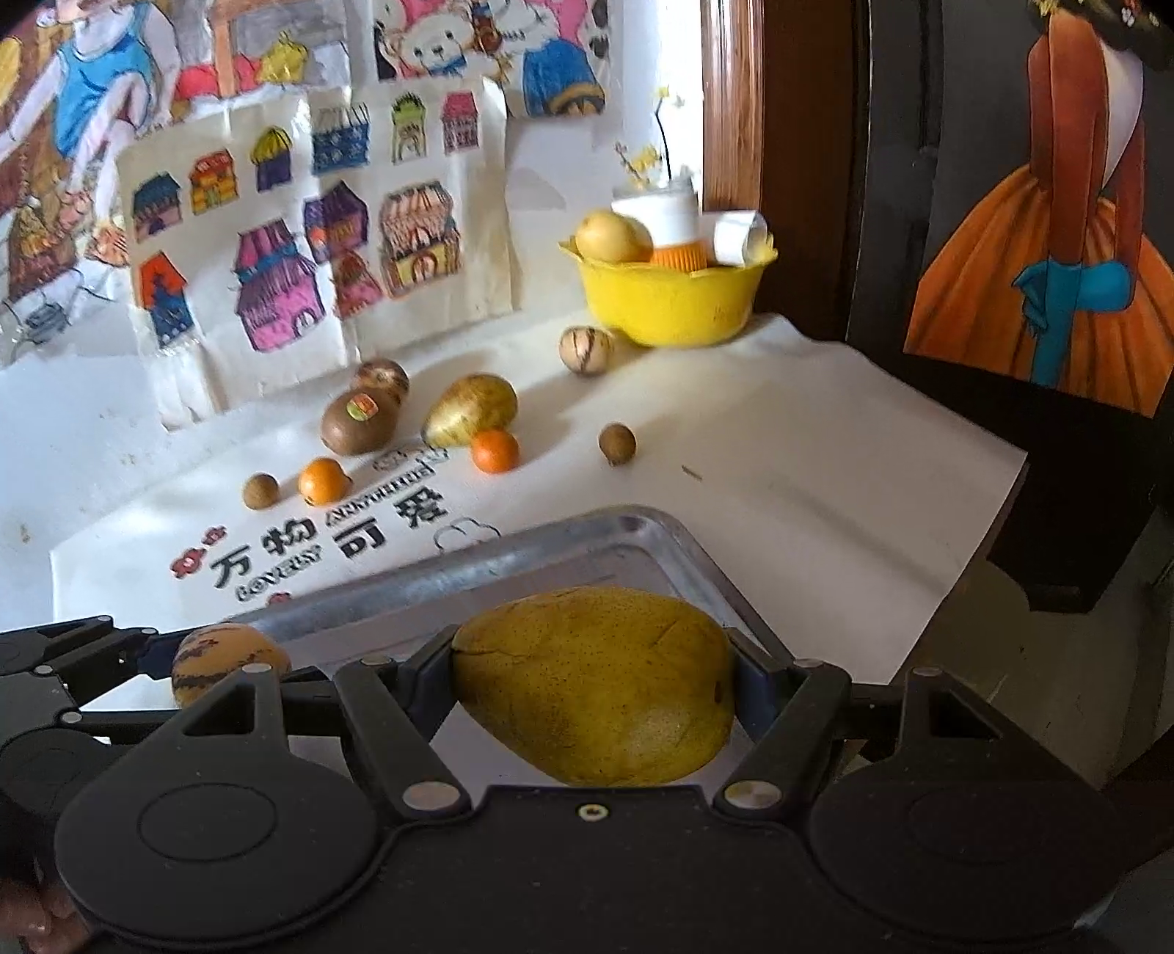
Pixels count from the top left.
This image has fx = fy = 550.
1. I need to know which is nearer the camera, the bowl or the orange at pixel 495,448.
orange
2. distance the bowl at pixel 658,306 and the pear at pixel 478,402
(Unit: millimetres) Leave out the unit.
196
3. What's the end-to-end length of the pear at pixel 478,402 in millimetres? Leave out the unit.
74
